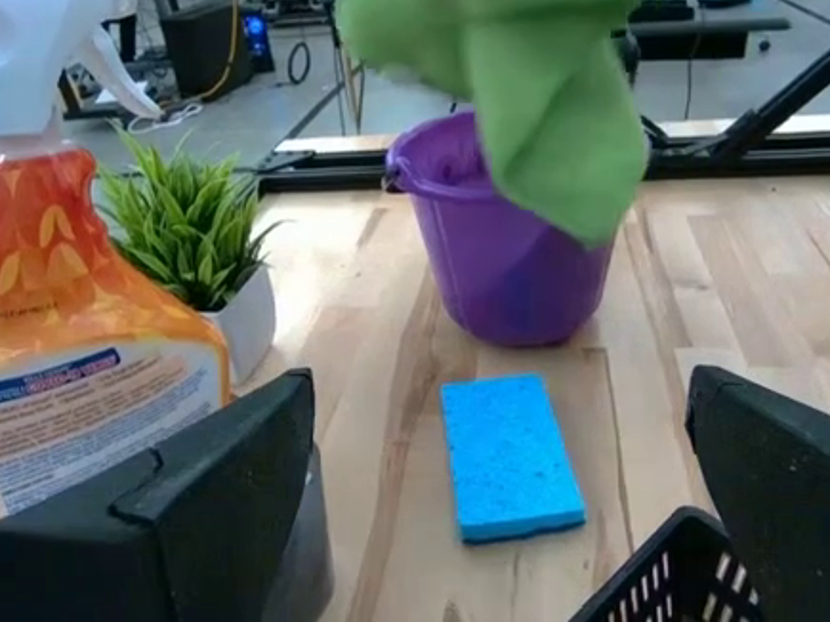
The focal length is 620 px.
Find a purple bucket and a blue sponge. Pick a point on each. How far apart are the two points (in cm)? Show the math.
Purple bucket: pixel (521, 248), depth ≈ 36.0 cm
Blue sponge: pixel (512, 455), depth ≈ 33.1 cm
Gap in the image plane ≈ 11.2 cm
Depth gap = 36.0 - 33.1 = 2.9 cm
Distance = √(gap in the image plane² + depth gap²) = √(11.2² + 2.9²) = 11.6 cm
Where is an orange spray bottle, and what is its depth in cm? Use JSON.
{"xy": [14, 317], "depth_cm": 20.0}
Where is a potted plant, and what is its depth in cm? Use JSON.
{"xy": [195, 239], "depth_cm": 36.4}
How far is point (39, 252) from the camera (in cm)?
20.4
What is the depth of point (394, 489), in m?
0.338
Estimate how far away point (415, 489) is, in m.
0.337
